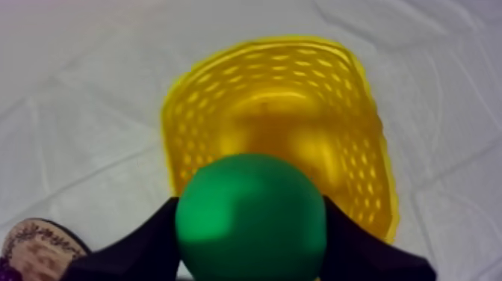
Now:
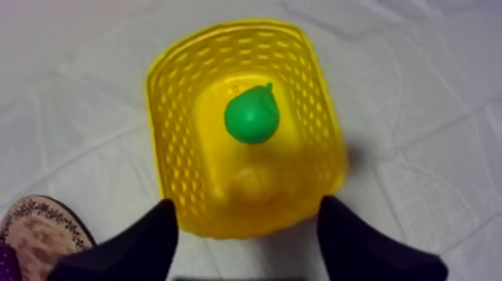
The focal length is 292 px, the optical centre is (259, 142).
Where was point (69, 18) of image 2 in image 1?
[66, 16]
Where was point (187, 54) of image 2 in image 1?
[210, 74]
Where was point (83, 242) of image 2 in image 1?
hidden
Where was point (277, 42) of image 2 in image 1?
[319, 61]
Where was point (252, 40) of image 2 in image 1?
[289, 57]
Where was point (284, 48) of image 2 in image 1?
[326, 68]
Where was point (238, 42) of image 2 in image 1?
[272, 58]
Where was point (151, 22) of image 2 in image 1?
[160, 23]
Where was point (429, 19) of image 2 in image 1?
[470, 30]
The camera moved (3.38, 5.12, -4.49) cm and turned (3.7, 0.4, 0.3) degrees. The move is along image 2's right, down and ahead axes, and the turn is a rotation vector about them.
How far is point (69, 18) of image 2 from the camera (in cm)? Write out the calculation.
In image 1: (66, 16)
Lens distortion: too large to triangulate
Depth by eye ≈ 43.3 cm
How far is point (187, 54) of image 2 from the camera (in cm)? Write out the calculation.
In image 1: (210, 74)
Lens distortion: too large to triangulate
Depth by eye ≈ 30.4 cm
